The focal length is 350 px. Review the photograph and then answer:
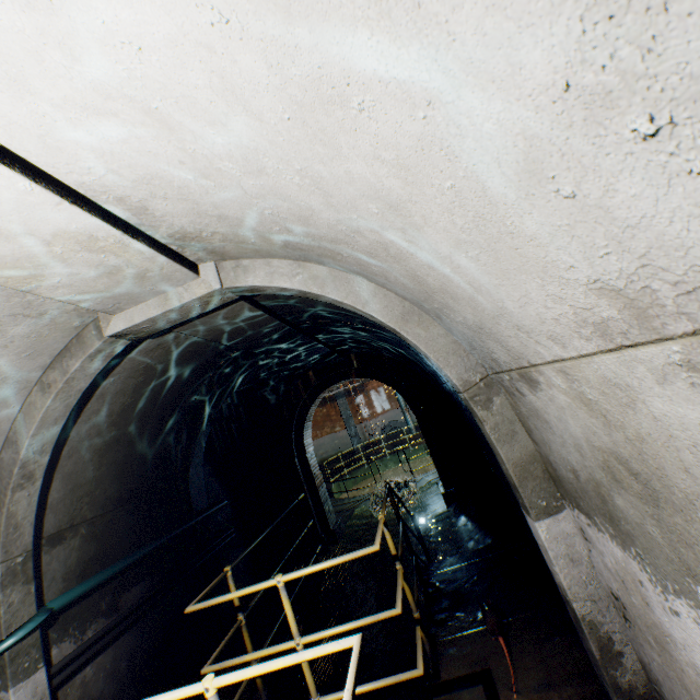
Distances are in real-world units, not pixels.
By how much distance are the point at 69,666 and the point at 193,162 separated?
4470mm

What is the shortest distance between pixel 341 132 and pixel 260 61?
0.89 feet

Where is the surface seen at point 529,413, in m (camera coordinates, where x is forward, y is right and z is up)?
(2.05, 1.05, -0.37)

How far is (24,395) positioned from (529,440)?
4.00m

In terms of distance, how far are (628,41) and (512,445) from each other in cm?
229

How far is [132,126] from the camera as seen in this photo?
139 cm

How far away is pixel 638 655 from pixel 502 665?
119 cm

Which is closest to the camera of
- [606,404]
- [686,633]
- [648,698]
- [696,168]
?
[696,168]

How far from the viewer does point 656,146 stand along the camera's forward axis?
517 millimetres

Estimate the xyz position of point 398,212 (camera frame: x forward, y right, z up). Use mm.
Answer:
(1342, 187, 526)

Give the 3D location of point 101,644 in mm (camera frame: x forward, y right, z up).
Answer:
(3492, -2483, -2941)

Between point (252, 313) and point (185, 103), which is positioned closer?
point (185, 103)

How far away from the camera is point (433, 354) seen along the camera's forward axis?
2494 millimetres

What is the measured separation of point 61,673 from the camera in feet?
10.2

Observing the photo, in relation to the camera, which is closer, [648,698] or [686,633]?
[686,633]

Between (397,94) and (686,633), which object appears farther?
(686,633)

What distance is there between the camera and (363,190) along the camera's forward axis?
1.34m

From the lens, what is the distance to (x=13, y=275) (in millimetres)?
2031

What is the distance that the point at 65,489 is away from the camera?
3.61 m

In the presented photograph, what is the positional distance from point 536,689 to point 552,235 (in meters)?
3.35

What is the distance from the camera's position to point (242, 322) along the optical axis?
13.4 feet

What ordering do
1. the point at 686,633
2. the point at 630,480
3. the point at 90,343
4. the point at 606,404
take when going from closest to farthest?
the point at 606,404, the point at 630,480, the point at 686,633, the point at 90,343

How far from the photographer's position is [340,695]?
2814mm
